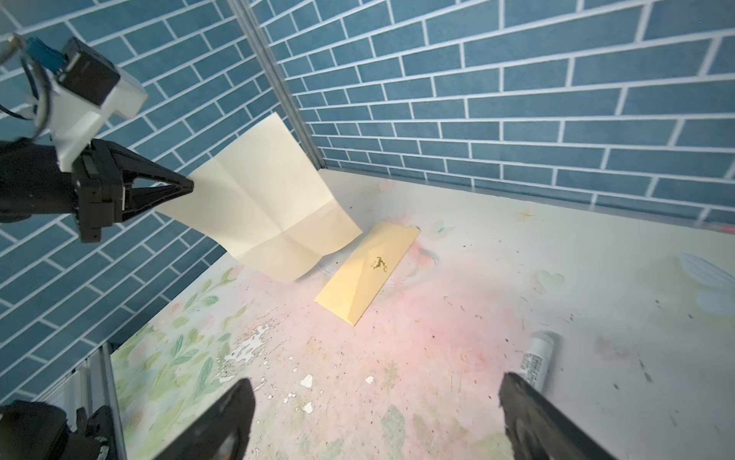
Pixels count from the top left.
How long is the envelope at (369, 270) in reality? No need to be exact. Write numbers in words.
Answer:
twenty-two centimetres
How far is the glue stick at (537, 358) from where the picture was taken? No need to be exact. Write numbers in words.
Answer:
twenty-nine centimetres
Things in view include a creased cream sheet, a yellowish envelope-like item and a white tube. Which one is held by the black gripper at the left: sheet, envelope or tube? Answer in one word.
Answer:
Sheet
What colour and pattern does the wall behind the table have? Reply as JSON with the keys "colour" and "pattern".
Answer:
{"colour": "blue", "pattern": "brick"}
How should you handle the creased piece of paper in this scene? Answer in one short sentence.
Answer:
Grip it lightly by an edge and move it slowly so it doesn't tear or crumple.
